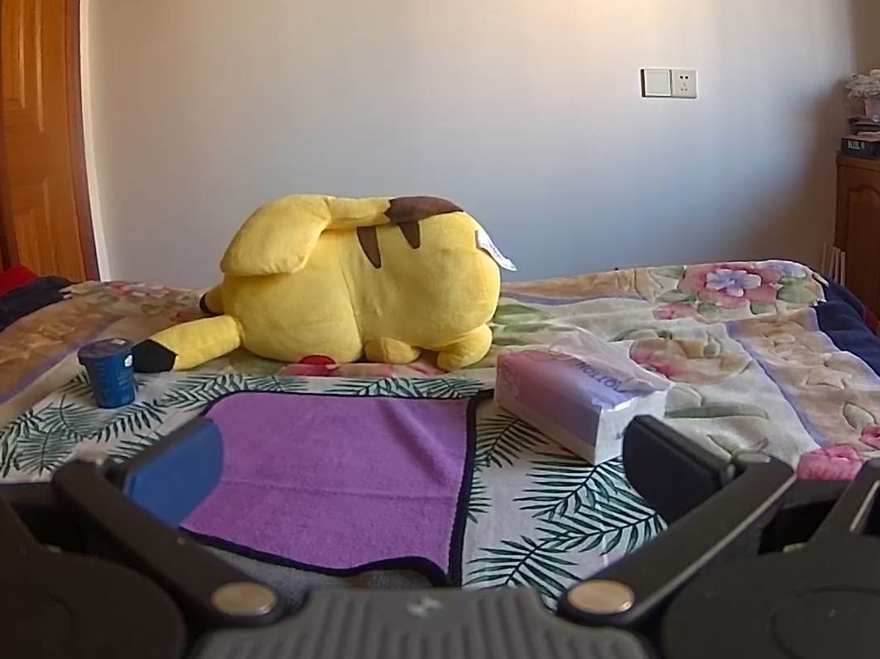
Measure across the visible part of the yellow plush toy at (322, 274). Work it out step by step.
Physical size ≈ 21.3 cm
Edge pixels: (322, 195), (323, 355)
Size in pixels = √((323 − 322)² + (355 − 195)²) = 160 px
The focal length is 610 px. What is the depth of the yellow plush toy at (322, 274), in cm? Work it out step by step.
Distance from the camera = focal length × physical size ÷ size in pixels = 610 × 21.3 ÷ 160 = 81.2 cm
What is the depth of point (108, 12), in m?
1.756
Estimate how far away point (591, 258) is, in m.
1.754
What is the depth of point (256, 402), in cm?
62.1
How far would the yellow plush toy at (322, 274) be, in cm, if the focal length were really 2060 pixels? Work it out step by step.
Distance from the camera = focal length × physical size ÷ size in pixels = 2060 × 21.3 ÷ 160 = 274.2 cm
